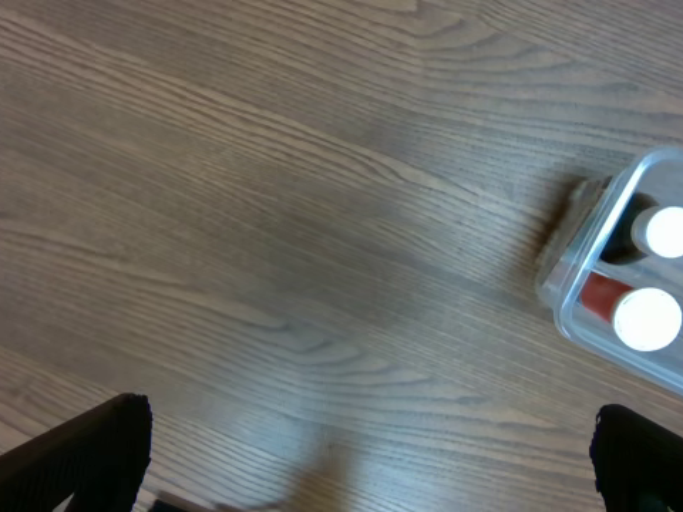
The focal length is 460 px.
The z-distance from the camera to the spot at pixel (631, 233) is 10.8 inches.
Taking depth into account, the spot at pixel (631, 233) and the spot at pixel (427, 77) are 7.6 inches apart.
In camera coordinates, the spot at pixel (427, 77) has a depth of 14.5 inches.
